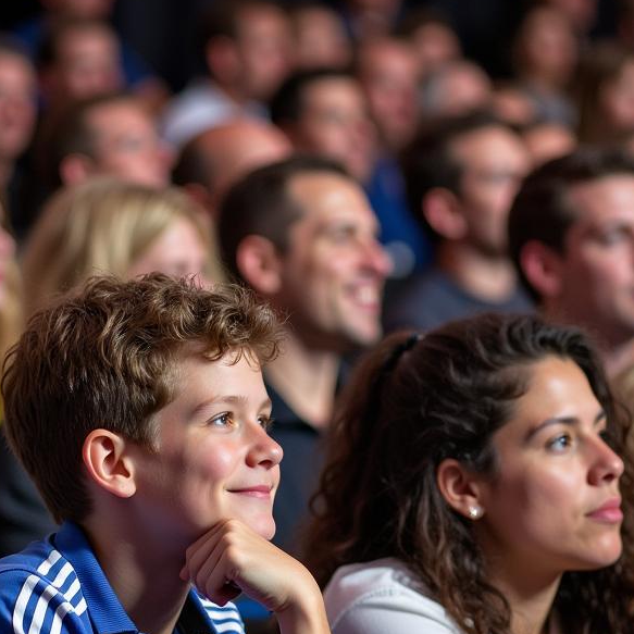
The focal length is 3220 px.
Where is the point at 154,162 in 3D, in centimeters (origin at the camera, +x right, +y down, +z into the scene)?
(-50, -47, 985)

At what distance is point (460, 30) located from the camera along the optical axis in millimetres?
18357

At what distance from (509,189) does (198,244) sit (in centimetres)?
256

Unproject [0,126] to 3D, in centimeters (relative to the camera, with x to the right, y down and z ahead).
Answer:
(-119, -71, 1205)

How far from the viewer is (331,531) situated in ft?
15.1

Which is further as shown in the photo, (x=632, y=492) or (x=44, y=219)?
(x=44, y=219)

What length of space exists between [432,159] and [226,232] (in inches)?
88.2

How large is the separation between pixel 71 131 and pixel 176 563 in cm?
638

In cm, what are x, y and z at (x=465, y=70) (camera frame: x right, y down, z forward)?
(64, -107, 1398)

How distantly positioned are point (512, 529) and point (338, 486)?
387mm

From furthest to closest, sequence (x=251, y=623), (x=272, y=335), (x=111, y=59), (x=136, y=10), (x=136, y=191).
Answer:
(x=136, y=10)
(x=111, y=59)
(x=136, y=191)
(x=251, y=623)
(x=272, y=335)

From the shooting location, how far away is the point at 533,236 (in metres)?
7.69

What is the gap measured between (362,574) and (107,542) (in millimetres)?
922

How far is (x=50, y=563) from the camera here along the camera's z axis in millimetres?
3233

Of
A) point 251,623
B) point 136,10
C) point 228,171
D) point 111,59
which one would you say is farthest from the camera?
point 136,10

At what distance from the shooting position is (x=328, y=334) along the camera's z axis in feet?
23.4

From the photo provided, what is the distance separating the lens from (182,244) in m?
7.06

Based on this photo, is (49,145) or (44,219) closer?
(44,219)

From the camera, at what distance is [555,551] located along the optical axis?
429 cm

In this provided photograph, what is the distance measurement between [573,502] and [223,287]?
81 cm

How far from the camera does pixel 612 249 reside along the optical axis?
7498 millimetres

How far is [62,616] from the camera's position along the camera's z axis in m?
3.14

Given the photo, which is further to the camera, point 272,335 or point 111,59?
point 111,59
